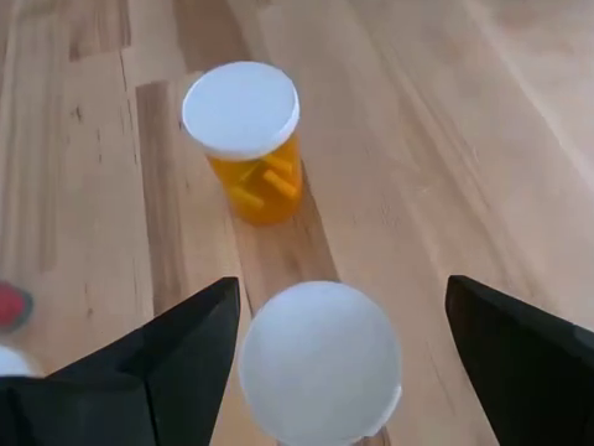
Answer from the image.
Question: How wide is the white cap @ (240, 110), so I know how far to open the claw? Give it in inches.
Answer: A grasp on the white cap @ (240, 110) requires a jaw opening of about 1.8 in.

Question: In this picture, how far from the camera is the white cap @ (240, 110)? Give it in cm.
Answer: The camera is separated from the white cap @ (240, 110) by 15.5 cm.

